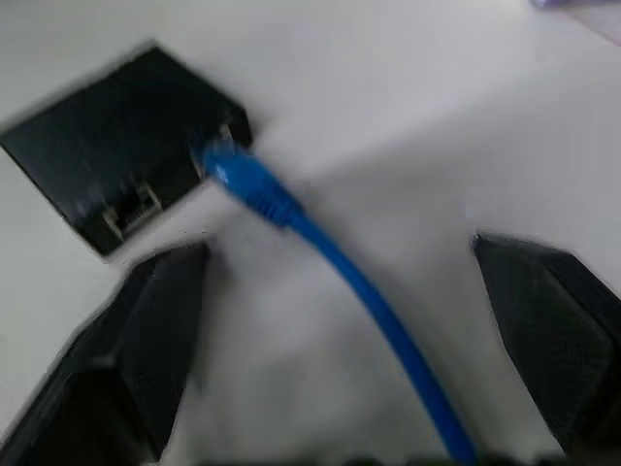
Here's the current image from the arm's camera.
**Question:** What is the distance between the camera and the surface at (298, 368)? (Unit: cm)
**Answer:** about 8.9 cm

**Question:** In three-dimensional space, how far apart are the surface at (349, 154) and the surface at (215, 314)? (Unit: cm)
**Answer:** about 6.3 cm

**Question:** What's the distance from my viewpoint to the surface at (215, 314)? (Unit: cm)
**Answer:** about 9.7 cm

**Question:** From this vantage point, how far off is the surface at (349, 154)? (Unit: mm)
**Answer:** about 121 mm

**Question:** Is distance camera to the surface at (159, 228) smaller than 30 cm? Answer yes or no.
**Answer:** yes

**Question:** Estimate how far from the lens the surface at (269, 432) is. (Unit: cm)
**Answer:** about 8.3 cm

